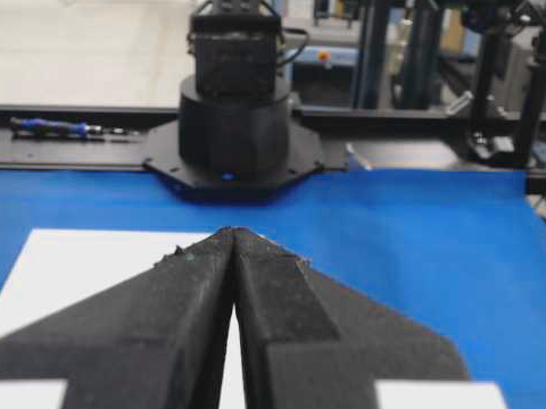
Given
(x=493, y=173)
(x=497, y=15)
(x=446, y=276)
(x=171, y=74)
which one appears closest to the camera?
(x=446, y=276)

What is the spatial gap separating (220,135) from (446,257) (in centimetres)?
26.0

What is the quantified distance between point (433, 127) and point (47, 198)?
0.508 m

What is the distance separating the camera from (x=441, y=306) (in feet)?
0.413

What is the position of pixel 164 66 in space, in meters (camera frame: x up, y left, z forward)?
(0.602, 0.473, 3.145)

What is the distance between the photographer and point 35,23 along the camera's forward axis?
359.2cm

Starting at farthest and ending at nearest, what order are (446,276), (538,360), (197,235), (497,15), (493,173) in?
(493,173) > (197,235) > (497,15) > (446,276) > (538,360)

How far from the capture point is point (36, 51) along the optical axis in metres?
3.228

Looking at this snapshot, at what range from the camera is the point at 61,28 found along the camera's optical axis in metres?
3.533

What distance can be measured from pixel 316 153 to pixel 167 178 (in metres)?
0.174

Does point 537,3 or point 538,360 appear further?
point 537,3

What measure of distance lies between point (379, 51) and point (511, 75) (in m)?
1.165

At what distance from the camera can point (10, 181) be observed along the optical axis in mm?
768

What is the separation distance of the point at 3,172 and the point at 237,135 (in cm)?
26.4

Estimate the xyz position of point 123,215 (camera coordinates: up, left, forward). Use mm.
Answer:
(-11, 150, 718)

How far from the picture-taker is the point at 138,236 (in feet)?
2.226

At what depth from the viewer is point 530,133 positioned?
0.890 m

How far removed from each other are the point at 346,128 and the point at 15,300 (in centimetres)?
84.8

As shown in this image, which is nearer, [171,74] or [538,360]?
[538,360]

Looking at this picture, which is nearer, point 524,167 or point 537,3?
point 537,3

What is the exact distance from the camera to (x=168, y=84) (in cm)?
296.0

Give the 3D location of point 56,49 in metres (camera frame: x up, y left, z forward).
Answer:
(0.711, 0.989, 3.271)

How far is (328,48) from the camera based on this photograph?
338.4 centimetres
